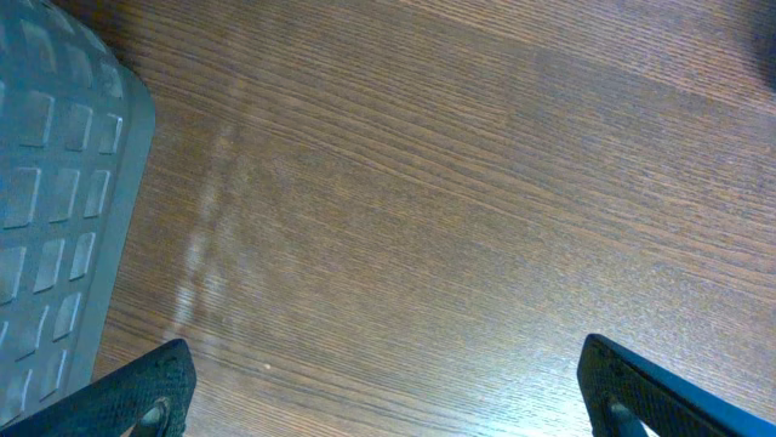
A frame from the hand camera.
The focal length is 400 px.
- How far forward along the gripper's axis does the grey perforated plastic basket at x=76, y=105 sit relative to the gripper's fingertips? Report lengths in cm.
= 11.7
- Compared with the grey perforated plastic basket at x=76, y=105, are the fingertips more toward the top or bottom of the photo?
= bottom
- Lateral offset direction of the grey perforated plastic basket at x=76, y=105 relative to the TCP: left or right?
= left
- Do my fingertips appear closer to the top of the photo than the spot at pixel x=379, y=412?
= yes
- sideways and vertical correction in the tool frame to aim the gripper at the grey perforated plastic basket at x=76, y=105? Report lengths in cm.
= 14.6 left / 4.0 up
